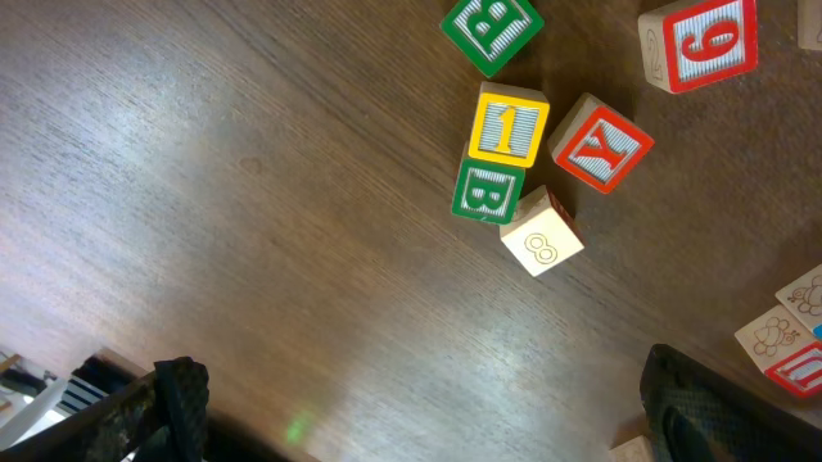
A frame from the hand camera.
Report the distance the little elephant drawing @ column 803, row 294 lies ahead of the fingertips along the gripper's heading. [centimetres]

10.9 centimetres.

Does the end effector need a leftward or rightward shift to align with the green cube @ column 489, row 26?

Hmm, right.

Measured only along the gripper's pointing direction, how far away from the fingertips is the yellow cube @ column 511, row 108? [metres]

0.113 metres.

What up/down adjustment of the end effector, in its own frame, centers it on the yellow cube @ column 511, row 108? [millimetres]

The TCP, moving up or down in the gripper frame to center on the yellow cube @ column 511, row 108, needs to go 41 millimetres up.

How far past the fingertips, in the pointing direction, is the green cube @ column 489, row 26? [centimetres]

The green cube @ column 489, row 26 is 11.4 centimetres ahead.

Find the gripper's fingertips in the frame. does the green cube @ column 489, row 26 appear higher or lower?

In the frame, the green cube @ column 489, row 26 appears higher than the gripper's fingertips.

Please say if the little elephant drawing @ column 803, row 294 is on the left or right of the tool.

My answer: right.

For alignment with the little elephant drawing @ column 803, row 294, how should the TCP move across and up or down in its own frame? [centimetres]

The in-plane displacement from the gripper axis to the little elephant drawing @ column 803, row 294 amounts to 20.5 centimetres right and 5.2 centimetres down.

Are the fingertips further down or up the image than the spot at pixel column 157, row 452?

The fingertips are further up in the image.

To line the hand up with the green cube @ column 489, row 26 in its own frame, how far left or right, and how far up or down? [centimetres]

The alignment correction needed for the green cube @ column 489, row 26 in gripper coordinates is 3.2 centimetres right and 7.3 centimetres up.

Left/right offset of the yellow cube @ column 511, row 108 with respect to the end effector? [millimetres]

Roughly 44 millimetres right for the yellow cube @ column 511, row 108.

